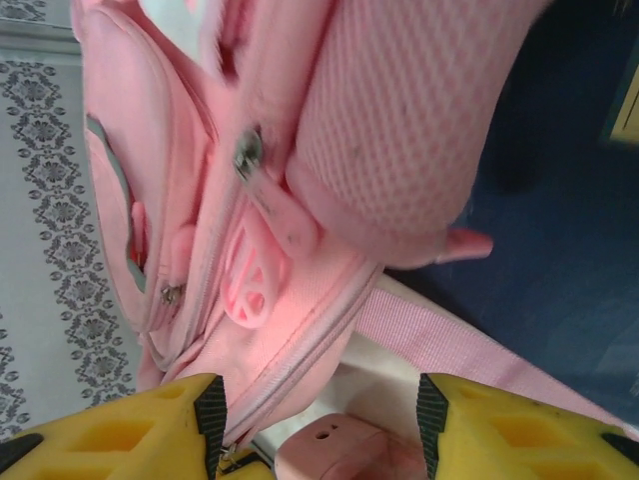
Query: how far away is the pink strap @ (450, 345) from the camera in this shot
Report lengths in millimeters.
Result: 167 millimeters.
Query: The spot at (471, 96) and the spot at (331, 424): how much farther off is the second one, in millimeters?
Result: 155 millimeters.
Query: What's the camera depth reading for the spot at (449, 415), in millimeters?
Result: 72 millimeters.
